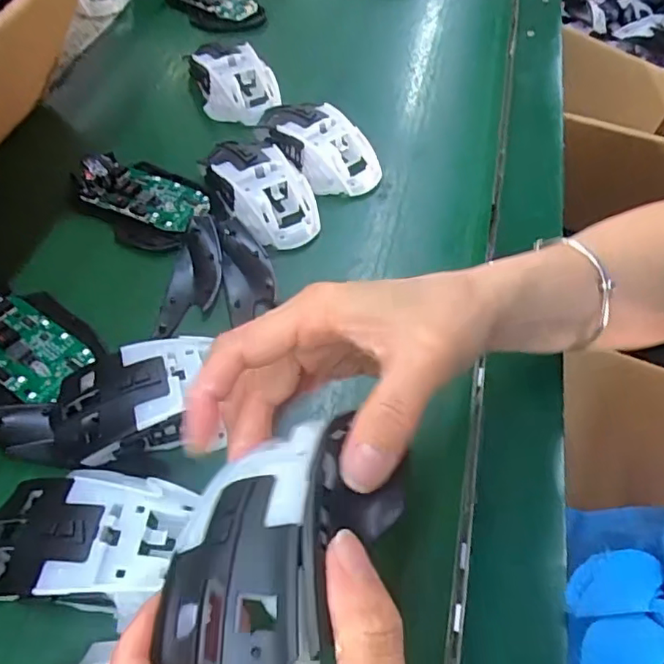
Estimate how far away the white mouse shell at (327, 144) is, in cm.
45.4
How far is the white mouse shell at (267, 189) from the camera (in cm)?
41.9
